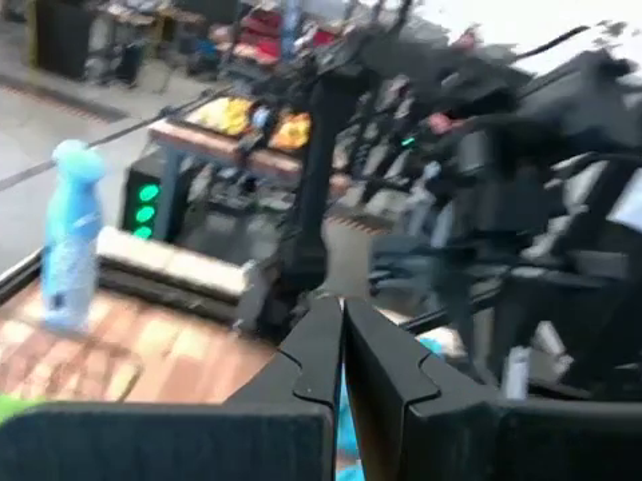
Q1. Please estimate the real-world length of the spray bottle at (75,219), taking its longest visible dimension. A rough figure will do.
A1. About 24 cm.

